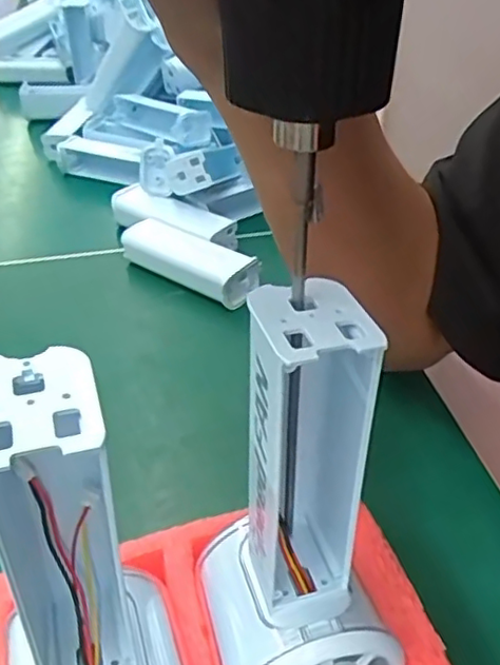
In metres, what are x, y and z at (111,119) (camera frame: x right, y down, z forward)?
(-0.135, -0.207, 0.642)

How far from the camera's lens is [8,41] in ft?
2.786

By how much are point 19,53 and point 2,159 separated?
11.75 inches

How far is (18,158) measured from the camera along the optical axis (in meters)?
0.657

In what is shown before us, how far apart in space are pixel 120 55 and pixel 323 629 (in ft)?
1.901

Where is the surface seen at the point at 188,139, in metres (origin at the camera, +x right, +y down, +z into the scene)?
(-0.053, -0.166, 0.566)

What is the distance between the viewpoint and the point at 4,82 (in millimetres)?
863

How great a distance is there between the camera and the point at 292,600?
19.6 cm

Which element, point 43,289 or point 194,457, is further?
point 43,289

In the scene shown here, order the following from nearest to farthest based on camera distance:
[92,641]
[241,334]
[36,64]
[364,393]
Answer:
[364,393] < [92,641] < [241,334] < [36,64]

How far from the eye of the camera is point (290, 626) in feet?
0.627

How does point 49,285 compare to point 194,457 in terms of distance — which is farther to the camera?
point 49,285

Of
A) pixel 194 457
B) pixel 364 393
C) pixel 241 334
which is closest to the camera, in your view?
pixel 364 393

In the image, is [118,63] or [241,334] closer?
[241,334]

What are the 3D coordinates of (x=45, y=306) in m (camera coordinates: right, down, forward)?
(-0.143, -0.018, 0.461)

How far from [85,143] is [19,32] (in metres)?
0.367

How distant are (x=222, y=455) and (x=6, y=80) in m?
0.722

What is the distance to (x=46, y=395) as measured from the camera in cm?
13.4

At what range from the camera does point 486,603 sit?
0.877ft

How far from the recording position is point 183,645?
0.216 m

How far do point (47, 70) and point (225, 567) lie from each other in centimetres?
78.5

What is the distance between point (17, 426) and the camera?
0.128 m

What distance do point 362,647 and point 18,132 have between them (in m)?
0.687
